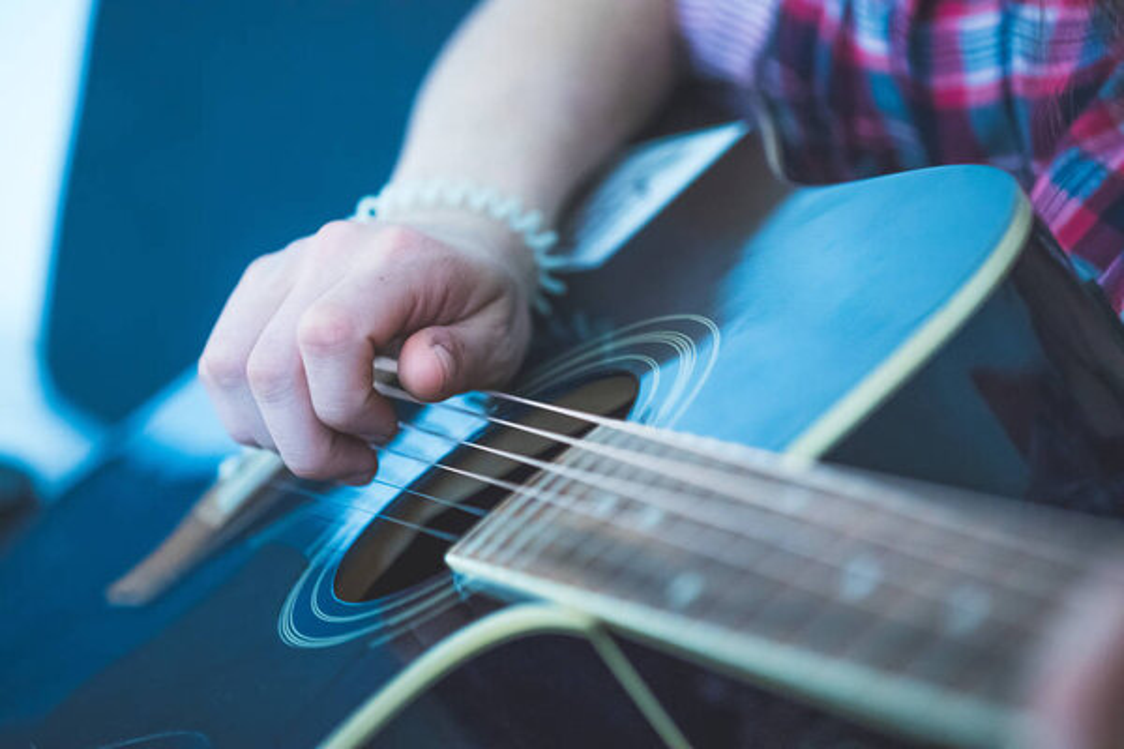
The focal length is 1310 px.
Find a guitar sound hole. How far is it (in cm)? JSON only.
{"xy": [441, 521], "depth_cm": 33.6}
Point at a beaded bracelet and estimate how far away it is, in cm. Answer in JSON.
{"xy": [482, 206], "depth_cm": 43.8}
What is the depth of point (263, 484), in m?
0.40
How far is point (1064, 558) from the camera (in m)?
0.24
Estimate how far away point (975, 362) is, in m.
0.30
